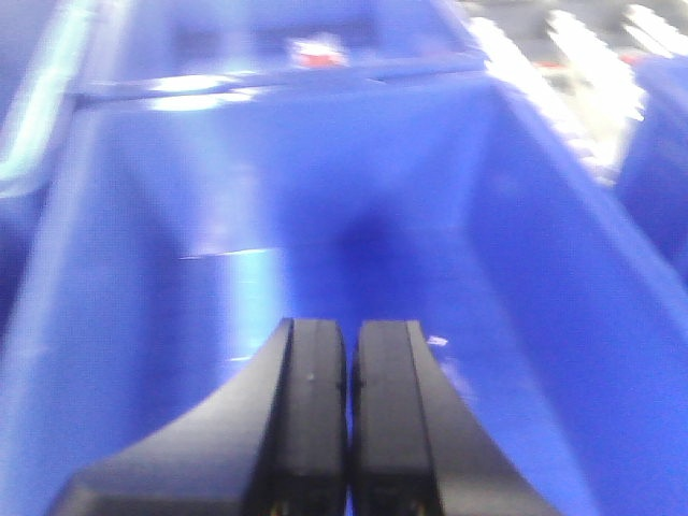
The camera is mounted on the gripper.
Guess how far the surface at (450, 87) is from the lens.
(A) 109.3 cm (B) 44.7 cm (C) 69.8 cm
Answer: B
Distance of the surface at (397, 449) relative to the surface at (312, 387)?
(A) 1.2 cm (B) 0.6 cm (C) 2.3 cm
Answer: C
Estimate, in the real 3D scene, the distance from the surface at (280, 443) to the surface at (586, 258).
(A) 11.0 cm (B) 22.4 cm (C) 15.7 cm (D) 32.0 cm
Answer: D
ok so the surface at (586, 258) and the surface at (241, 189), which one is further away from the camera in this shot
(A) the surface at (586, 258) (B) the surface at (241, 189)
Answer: B
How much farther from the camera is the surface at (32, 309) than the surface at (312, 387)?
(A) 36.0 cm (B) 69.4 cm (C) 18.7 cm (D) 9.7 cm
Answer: C
